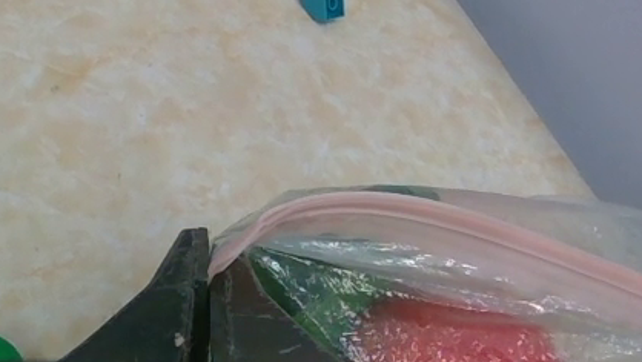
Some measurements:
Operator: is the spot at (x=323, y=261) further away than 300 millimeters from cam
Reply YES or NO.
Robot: NO
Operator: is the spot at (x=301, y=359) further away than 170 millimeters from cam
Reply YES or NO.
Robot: NO
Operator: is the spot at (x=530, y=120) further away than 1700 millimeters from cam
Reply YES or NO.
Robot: NO
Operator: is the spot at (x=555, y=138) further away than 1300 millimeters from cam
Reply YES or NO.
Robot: NO
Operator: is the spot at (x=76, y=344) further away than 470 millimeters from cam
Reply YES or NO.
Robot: NO
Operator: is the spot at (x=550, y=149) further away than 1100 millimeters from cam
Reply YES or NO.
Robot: NO
